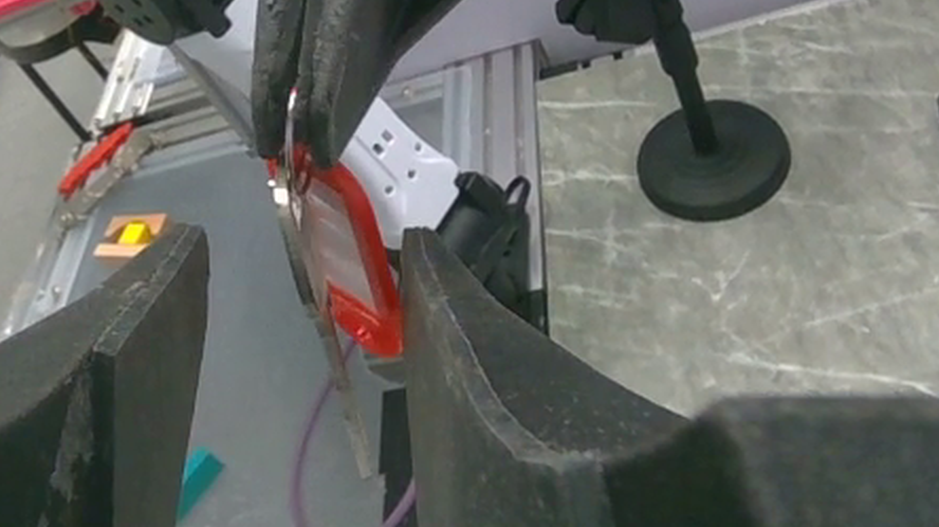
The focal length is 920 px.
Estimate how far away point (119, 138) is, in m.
1.107
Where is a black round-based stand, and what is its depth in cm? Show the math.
Position in the image: (713, 185)
Edge pixels: (639, 182), (788, 142)
Size in the image = √((788 - 639)² + (182 - 142)²) = 154 px
True size ≈ 11.0 cm
Distance from the camera = focal length · true size / size in the image = 920 · 11.0 / 154 = 65.7 cm
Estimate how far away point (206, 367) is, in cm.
80.3
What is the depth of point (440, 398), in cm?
9.0
